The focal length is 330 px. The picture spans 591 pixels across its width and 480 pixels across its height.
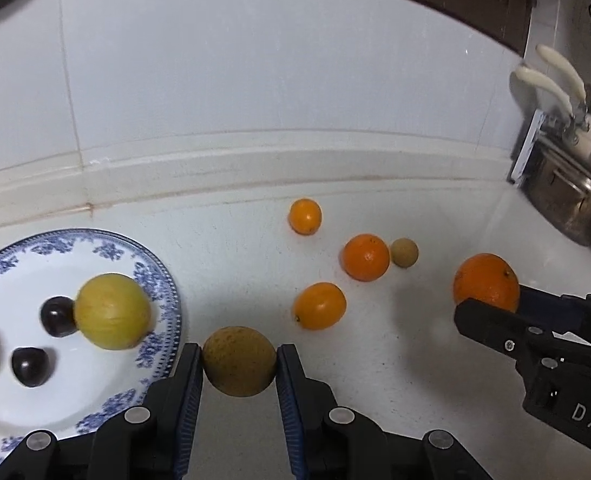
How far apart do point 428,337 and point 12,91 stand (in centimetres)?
43.2

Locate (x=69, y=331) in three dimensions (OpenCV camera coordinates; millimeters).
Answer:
(-151, 61, 180)

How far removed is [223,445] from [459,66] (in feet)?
1.691

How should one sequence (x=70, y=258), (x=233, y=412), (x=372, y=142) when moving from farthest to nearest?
(x=372, y=142), (x=70, y=258), (x=233, y=412)

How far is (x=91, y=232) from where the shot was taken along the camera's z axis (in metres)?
0.256

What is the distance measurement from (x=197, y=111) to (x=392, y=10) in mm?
258

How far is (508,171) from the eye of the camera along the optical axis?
0.563 meters

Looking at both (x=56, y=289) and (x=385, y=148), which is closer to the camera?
(x=56, y=289)

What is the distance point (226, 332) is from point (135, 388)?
96 millimetres

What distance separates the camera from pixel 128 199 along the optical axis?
321 mm

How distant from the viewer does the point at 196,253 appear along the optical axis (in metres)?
0.276

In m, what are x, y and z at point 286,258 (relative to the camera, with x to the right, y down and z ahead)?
(-0.008, 0.016, 0.288)

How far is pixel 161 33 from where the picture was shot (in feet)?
0.807

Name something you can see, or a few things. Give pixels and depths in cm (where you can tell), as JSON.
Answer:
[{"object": "small brown round fruit", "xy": [238, 362], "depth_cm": 10.8}, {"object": "metal pot", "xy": [567, 199]}]

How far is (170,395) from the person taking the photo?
78 mm

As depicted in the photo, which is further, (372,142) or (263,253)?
(372,142)

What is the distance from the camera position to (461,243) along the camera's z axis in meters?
0.362

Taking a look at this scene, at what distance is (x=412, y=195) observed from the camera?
429 mm
